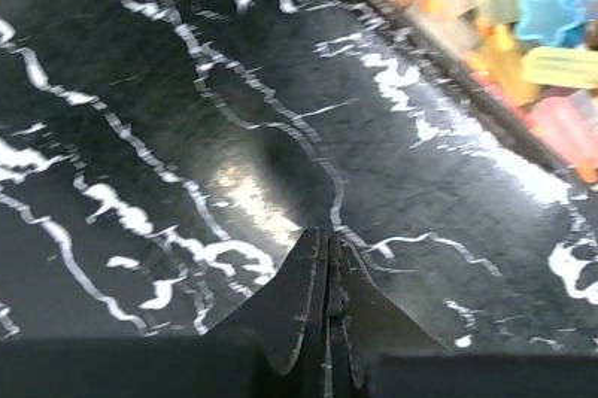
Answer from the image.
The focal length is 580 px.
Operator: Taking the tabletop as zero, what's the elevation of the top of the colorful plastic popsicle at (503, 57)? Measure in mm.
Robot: 20
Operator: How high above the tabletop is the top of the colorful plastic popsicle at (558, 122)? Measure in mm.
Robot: 21
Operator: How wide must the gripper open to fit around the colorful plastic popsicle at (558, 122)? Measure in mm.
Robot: 14
